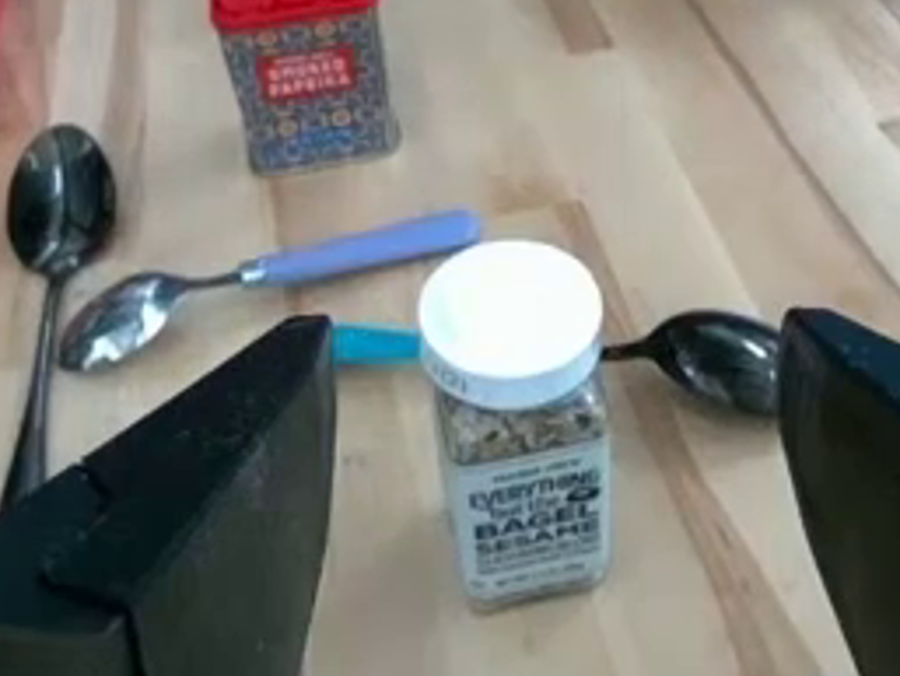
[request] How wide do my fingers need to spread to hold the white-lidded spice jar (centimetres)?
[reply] About 4.1 cm
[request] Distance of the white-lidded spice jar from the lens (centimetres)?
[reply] About 27.8 cm
